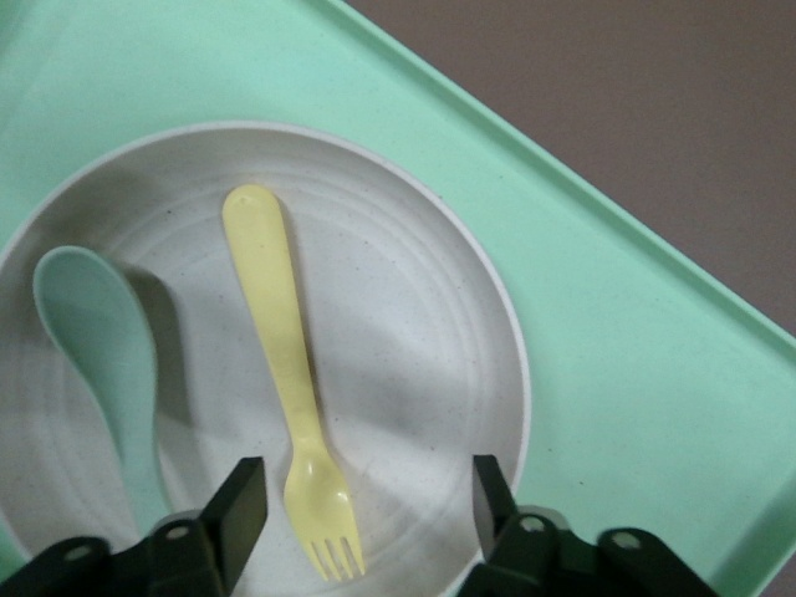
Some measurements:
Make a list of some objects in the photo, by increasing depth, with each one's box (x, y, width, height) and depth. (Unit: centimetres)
green spoon: [34, 246, 138, 289], 16.5 cm
yellow fork: [223, 185, 143, 395], 19.1 cm
white plate: [0, 123, 530, 474], 19.2 cm
mint green tray: [0, 0, 796, 597], 19.7 cm

